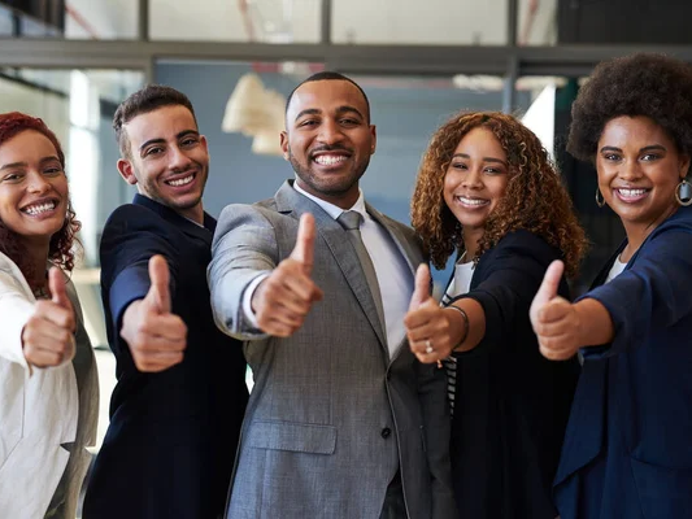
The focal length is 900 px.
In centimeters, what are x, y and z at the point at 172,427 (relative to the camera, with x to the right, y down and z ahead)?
(-40, 39, 209)

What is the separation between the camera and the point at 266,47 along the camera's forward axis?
4.43 meters

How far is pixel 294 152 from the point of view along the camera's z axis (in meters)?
2.20

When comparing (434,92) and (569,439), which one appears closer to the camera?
(569,439)

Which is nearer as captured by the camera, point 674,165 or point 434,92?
point 674,165

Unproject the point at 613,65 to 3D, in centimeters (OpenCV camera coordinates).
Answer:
(65, -47, 222)

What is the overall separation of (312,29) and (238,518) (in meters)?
3.01

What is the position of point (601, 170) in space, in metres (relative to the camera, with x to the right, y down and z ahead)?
(0.61, -0.21, 2.17)

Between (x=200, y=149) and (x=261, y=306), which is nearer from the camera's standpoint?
(x=261, y=306)

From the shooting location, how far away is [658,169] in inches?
81.9

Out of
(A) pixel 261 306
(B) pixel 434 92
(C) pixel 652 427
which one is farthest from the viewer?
(B) pixel 434 92

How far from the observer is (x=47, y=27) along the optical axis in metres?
4.51

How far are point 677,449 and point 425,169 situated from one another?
3.25 ft

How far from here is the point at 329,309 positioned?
1.99 meters

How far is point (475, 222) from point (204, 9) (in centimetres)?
263

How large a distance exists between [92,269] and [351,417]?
113 inches

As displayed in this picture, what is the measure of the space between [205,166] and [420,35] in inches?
91.9

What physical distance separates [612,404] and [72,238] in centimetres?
142

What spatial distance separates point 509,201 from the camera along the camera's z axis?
89.0 inches

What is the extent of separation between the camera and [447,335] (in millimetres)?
1689

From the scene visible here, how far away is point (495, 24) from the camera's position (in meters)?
4.43

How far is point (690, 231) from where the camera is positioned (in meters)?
1.91

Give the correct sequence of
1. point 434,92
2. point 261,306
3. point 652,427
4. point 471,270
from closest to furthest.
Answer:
point 261,306 < point 652,427 < point 471,270 < point 434,92
